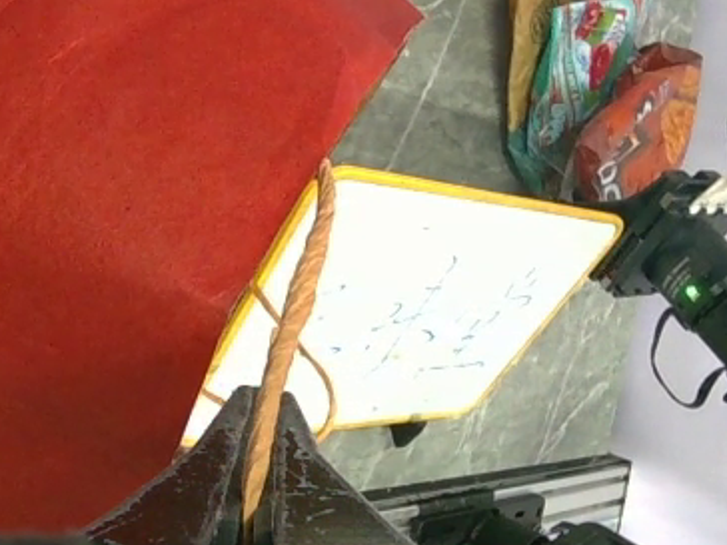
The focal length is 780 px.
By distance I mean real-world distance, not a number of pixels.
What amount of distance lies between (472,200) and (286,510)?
1.260ft

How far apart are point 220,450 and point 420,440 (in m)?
0.589

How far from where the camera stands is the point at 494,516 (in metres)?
0.746

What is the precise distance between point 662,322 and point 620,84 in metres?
0.367

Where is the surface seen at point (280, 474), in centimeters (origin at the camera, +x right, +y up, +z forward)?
(-1.1, -2.6, 9.9)

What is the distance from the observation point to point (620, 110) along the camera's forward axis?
67.8 centimetres

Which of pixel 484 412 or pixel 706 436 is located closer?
pixel 484 412

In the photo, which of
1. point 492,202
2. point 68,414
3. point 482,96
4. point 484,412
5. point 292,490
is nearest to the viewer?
point 292,490

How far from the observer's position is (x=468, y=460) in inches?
28.88

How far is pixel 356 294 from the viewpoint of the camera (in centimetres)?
46.2

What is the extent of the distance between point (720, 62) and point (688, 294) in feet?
1.587

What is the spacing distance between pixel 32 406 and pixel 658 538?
0.940 meters

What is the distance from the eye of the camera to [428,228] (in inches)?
17.89

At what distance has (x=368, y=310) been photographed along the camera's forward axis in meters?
0.480

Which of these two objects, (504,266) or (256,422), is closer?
(256,422)

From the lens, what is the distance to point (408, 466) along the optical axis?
673 millimetres

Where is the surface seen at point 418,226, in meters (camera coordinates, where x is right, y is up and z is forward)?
(0.030, 0.026, 0.448)

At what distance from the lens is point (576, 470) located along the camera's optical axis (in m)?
0.879

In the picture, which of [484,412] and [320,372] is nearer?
[320,372]

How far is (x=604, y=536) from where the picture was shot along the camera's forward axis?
67.9 cm

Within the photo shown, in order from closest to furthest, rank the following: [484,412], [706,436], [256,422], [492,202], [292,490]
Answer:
[292,490] → [256,422] → [492,202] → [484,412] → [706,436]

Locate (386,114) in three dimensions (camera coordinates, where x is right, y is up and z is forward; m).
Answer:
(0.016, 0.117, 0.592)

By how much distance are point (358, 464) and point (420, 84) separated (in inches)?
11.95
